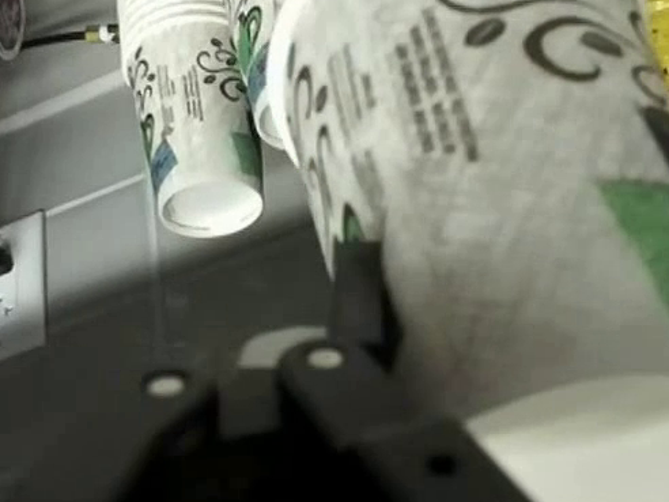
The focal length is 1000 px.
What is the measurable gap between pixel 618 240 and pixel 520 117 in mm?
28

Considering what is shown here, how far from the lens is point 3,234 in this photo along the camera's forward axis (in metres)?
0.853

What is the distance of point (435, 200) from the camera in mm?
157

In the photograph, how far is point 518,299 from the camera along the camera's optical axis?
0.464 ft

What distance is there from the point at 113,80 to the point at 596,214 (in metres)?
0.781

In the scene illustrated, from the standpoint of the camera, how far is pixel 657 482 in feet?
0.487

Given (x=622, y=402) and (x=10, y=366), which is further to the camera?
(x=10, y=366)

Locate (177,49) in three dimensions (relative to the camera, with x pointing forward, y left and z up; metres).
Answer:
(0.598, 0.094, 0.121)

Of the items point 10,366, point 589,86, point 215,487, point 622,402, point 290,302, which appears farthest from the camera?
point 10,366

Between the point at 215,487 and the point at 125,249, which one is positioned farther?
the point at 125,249

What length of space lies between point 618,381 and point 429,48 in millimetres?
72

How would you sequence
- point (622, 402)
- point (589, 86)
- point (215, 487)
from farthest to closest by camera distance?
1. point (589, 86)
2. point (622, 402)
3. point (215, 487)

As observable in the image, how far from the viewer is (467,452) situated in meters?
0.098

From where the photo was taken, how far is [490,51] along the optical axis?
0.171m

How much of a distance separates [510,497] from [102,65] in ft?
2.783

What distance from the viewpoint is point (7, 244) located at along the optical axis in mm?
847

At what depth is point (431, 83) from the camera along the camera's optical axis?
0.557 ft

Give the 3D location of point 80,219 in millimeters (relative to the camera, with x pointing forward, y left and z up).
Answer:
(828, 208, 26)

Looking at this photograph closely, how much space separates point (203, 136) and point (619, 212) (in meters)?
0.456

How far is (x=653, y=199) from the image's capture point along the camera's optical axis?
0.150 meters

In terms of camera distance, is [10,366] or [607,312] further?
[10,366]

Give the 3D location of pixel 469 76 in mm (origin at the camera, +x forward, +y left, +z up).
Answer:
(168, -23, 30)

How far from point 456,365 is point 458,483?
49 mm
